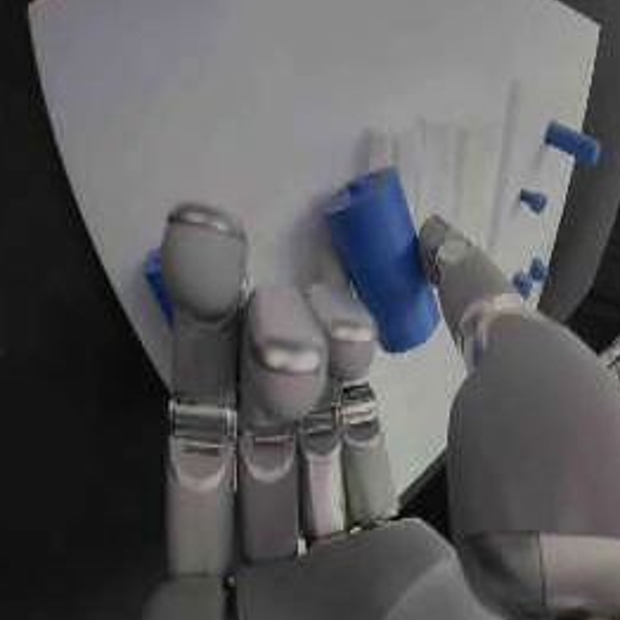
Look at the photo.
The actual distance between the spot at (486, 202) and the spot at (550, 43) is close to 10.8 cm.
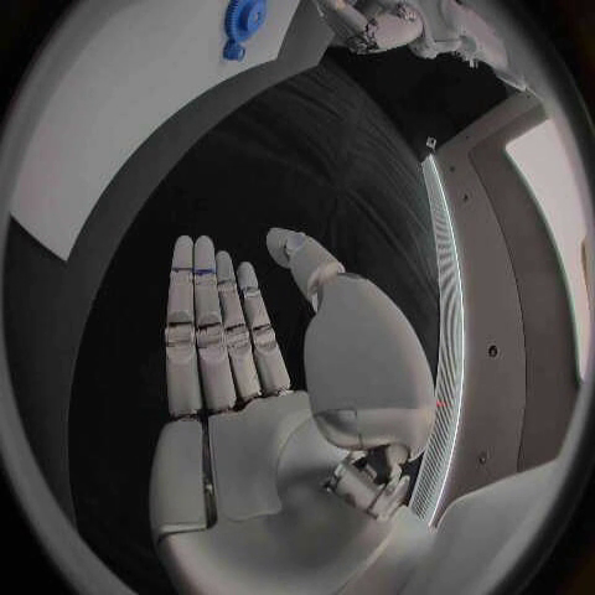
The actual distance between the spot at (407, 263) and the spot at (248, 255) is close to 115.0 cm.
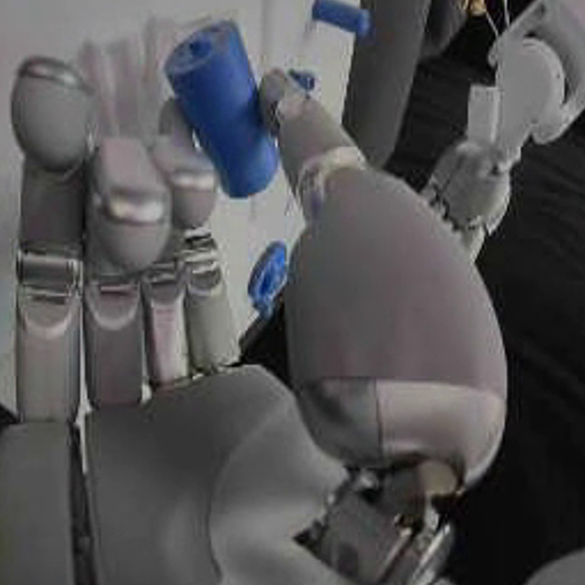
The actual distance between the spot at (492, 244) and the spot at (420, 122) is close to 73.5 cm.
